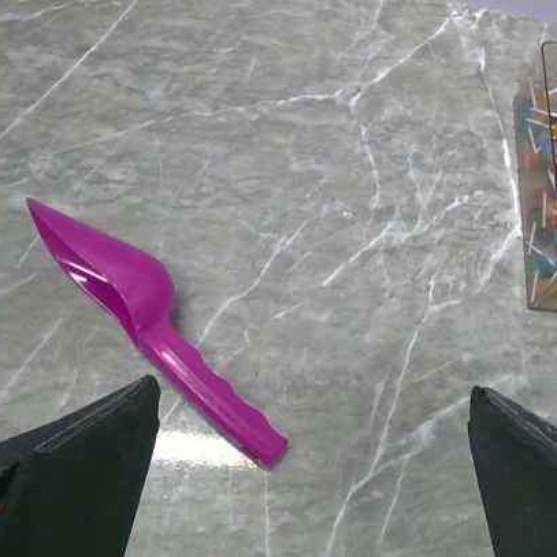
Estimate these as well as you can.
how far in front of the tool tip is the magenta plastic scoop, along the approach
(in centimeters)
13.5

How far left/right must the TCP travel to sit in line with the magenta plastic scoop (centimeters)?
left by 11.5

